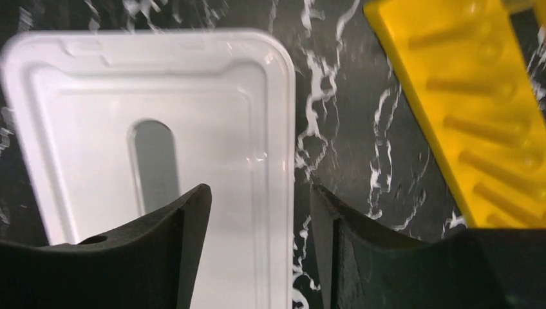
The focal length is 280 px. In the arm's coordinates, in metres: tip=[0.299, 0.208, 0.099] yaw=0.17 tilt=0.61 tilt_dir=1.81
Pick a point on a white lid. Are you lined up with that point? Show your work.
White lid: at (95, 87)
Going straight down, the gripper lands at: (267, 154)
Gap right in the image ≈ -0.127 m
Gap up in the image ≈ 0.053 m
Image right, in the arm's axes = (cos(yaw), sin(yaw)) = (cos(0.17), sin(0.17)) = (0.986, 0.169)
Image up, in the arm's axes = (-sin(yaw), cos(yaw)) = (-0.169, 0.986)
Move = gap right × image right + gap up × image up = -0.127 × (0.986, 0.169) + 0.053 × (-0.169, 0.986) = (-0.134, 0.031) m
Target = tip + move = (0.299, 0.208) + (-0.134, 0.031) = (0.165, 0.239) m
Length of the move = √((-0.134)² + 0.031²) = 0.138 m
Lined up (within 0.02 m)? 0.138 ≥ 0.02, so no
